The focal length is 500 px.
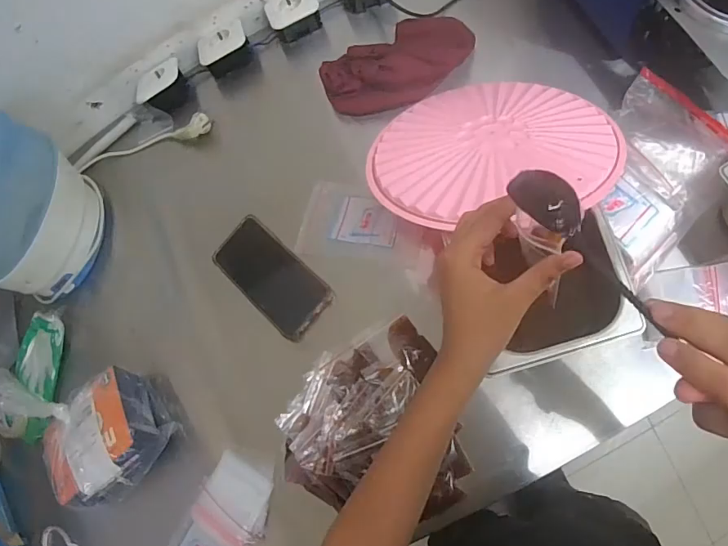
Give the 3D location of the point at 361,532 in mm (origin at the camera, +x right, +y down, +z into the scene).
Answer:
(-10, 180, 322)

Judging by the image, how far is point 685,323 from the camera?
0.664 feet

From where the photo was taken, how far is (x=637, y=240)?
482 mm

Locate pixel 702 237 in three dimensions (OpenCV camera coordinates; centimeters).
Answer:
(44.0, -5.7, 55.4)

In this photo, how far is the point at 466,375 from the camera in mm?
333

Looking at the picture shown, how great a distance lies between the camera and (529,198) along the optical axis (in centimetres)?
26.6

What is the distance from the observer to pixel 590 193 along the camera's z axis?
44.6 cm

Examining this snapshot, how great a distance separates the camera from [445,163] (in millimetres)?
524

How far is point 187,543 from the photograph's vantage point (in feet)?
1.787

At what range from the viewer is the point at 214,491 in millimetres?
546

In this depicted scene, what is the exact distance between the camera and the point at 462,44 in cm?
64.9
